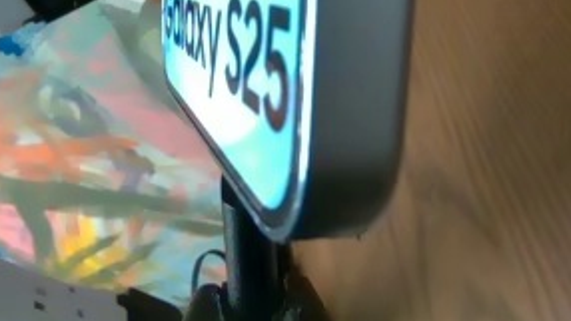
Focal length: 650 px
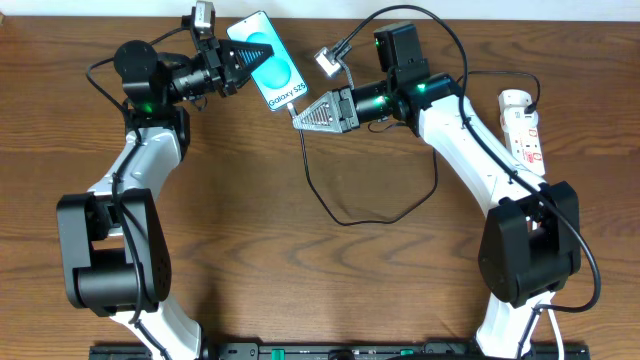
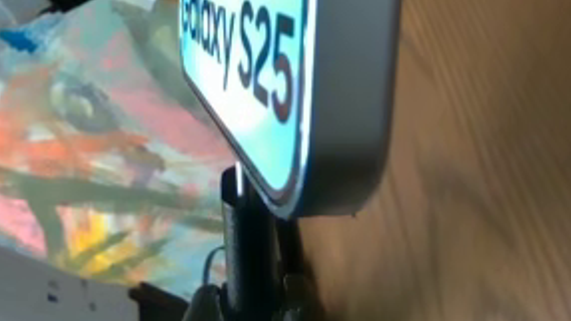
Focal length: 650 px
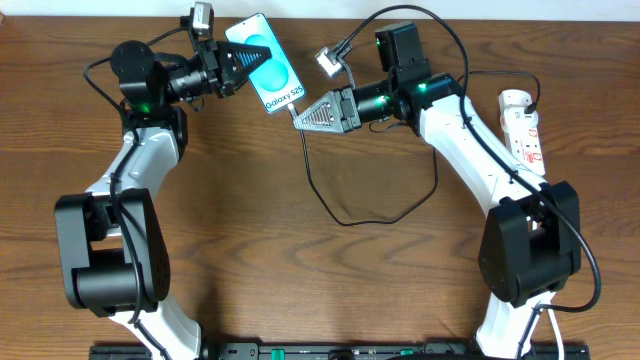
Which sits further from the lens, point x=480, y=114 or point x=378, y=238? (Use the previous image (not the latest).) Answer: Point x=378, y=238.
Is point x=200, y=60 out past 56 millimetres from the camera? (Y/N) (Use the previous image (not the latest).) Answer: Y.
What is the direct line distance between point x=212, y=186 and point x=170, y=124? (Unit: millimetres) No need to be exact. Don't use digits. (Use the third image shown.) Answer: One hundred seventy-one millimetres.
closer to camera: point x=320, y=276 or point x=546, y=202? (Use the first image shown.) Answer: Point x=546, y=202.
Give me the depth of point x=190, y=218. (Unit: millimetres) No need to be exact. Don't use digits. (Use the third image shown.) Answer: One thousand two hundred sixty-four millimetres.
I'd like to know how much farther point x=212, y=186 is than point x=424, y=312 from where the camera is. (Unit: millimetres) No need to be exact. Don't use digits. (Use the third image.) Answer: Seven hundred eighty millimetres.
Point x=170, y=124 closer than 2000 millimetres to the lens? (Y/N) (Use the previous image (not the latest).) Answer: Y.
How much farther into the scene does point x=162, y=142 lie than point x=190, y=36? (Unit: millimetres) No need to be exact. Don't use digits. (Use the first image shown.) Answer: One thousand thirty-eight millimetres.
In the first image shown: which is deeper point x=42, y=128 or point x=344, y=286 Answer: Point x=42, y=128.
